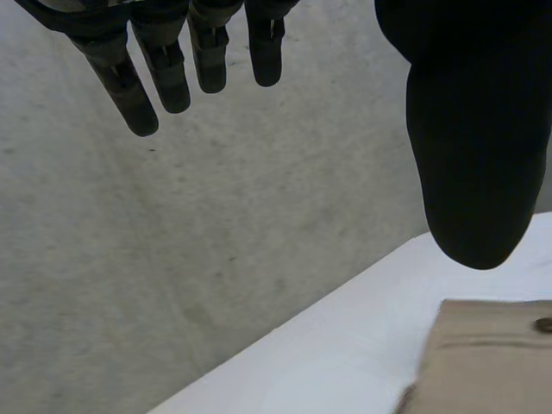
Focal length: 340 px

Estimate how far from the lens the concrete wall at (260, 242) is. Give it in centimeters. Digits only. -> 71.3
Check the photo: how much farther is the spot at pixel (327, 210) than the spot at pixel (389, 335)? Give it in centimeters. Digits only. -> 34.3
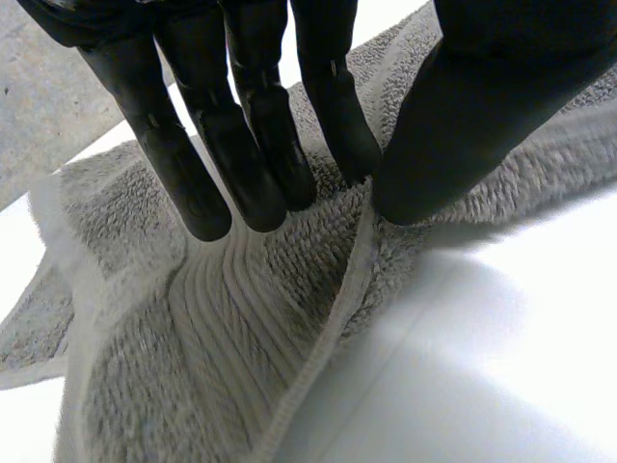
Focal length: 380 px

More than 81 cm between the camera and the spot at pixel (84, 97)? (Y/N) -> N
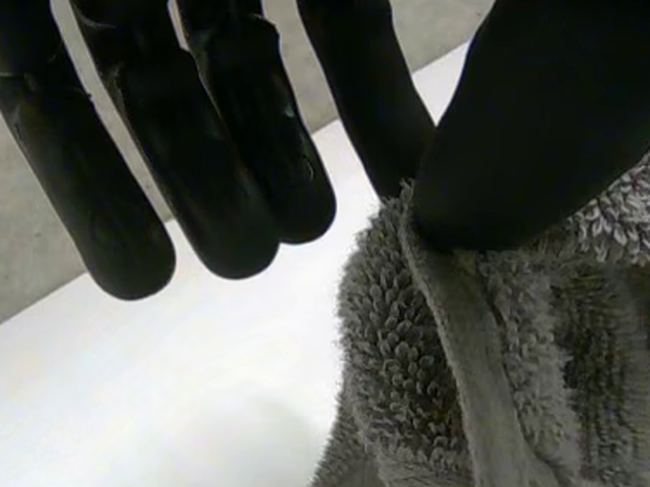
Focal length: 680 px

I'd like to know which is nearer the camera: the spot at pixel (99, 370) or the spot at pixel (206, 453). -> spot at pixel (206, 453)
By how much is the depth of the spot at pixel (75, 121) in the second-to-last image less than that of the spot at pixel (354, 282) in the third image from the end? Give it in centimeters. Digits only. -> 26.0
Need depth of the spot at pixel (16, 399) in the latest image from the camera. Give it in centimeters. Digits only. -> 43.9
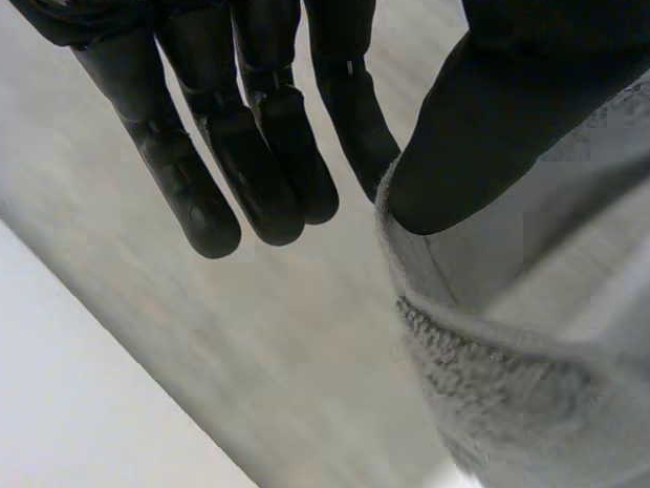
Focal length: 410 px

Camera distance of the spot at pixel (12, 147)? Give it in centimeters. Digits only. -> 67.8
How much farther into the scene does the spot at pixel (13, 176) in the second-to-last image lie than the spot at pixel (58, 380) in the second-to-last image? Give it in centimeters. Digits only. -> 14.9
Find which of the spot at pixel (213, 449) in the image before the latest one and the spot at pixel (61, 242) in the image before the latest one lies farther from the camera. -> spot at pixel (61, 242) in the image before the latest one
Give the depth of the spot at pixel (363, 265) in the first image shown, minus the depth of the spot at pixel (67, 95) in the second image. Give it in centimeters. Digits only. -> 33.2
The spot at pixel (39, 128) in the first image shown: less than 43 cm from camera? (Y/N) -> N
